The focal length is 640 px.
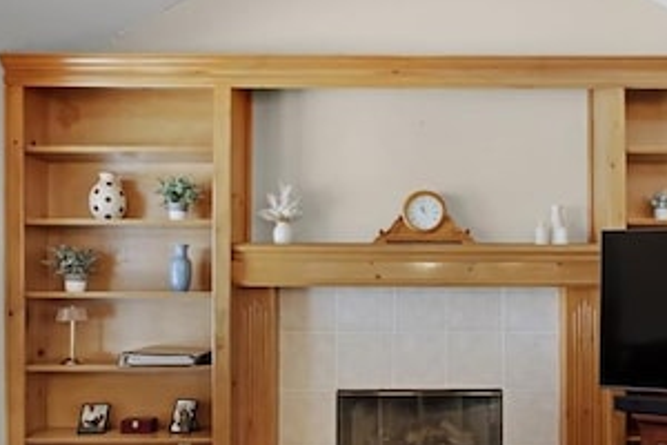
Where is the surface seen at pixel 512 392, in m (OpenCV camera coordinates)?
(0.95, 0.90, 3.20)

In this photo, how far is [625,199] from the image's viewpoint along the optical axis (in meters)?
3.04

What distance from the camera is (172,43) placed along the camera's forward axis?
3.58 m

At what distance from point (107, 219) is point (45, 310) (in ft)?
2.04

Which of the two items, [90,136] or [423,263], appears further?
[90,136]

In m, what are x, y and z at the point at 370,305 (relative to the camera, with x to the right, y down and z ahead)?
(0.21, 0.45, 3.38)

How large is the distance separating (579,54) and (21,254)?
294 cm

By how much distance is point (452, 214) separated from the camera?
10.9ft

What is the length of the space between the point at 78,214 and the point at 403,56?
1.90m

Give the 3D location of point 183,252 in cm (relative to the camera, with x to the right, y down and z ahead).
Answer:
(-73, 17, 335)

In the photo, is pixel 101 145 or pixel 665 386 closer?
pixel 665 386

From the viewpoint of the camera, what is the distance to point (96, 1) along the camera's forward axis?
340 centimetres

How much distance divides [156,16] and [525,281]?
2.32 meters

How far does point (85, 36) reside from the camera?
3586mm

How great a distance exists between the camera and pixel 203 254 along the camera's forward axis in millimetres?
3504

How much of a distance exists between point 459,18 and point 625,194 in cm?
122

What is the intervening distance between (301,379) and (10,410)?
140 centimetres

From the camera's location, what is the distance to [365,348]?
3.36m

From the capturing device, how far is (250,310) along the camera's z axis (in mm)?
3352

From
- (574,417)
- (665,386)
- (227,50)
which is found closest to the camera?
(665,386)

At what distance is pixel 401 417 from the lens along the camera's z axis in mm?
3301

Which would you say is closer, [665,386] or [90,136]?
[665,386]

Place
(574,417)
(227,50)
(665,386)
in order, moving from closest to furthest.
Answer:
(665,386) → (574,417) → (227,50)
